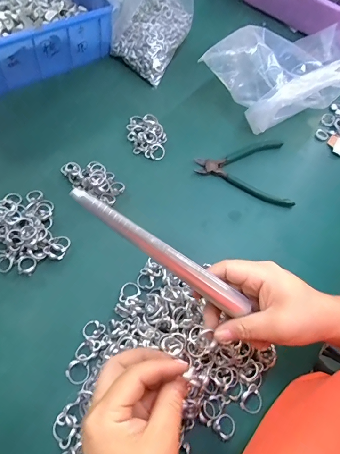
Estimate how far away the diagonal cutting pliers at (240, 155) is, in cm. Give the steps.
Opposite edges: (195, 160), (294, 204)
Physical span across the line of sight: about 16.0 cm
Span in pixels = sqrt((294 - 195)^2 + (204 - 160)^2) = 108 px
Focal length: about 320 px
Distance from the camera = focal length * physical span / span in pixels = 320 * 16.0 / 108 = 47.4 cm
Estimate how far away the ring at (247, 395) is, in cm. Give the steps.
Opposite edges: (252, 383), (252, 414)
Physical span across the line of sight: about 3.2 cm
Span in pixels = 414 - 383 = 31 px
Distance from the camera = focal length * physical span / span in pixels = 320 * 3.2 / 31 = 33.0 cm
